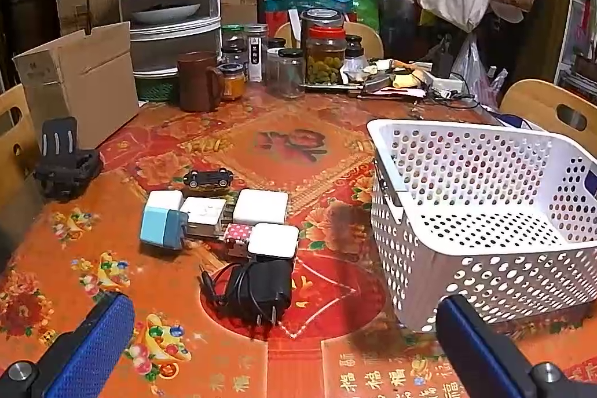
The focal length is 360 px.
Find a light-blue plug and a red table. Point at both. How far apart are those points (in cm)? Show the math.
Light-blue plug: pixel (163, 225), depth ≈ 36.8 cm
Red table: pixel (295, 382), depth ≈ 26.6 cm
Gap across the image ≈ 18.6 cm
Depth gap = 36.8 - 26.6 = 10.2 cm
Straight-line distance = √(gap across the image² + depth gap²) = √(18.6² + 10.2²) = 21.2 cm
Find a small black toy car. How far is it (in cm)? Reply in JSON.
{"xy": [209, 176], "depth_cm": 47.5}
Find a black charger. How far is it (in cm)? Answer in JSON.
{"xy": [257, 286], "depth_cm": 30.6}
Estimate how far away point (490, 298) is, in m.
0.248
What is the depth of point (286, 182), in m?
0.510
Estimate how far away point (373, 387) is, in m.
0.260
